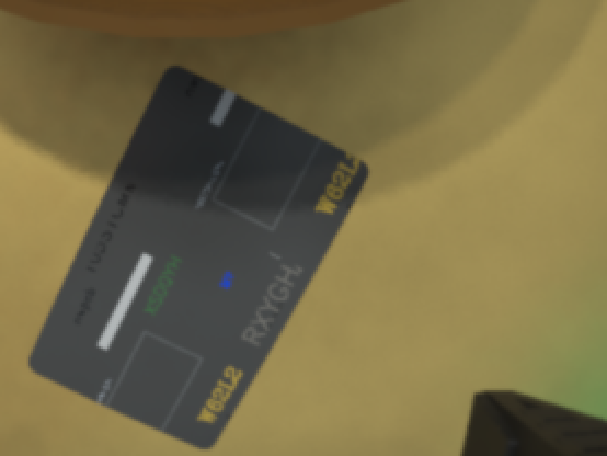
Q1. Along the viewing direction, how far away is pixel [9, 235]? (in centimeters)
A1. 15.9

Q2. Tell me if pixel [478, 297] is nearer to the camera than 7.7 centimetres. Write 1 for yes and 0 for no.
A2. 0

Q3. Could you tell me how far apart the card at [196, 259] and pixel [537, 334] really are? (in centimeters)
A3. 9.5

Q4. Give me the depth of the card at [196, 259]. (in centimeters)
A4. 16.5

Q5. At what distance from the camera does pixel [537, 334] appear? (in centimeters)
A5. 18.3

